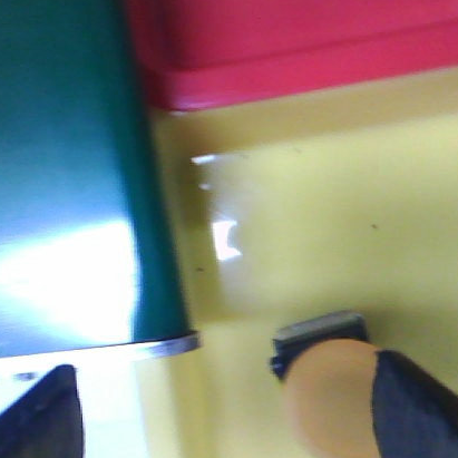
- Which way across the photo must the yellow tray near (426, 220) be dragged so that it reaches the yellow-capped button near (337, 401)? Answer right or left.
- left
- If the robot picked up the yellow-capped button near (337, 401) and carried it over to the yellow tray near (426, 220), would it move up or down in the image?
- up
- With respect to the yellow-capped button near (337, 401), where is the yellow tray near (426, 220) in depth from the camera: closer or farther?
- farther
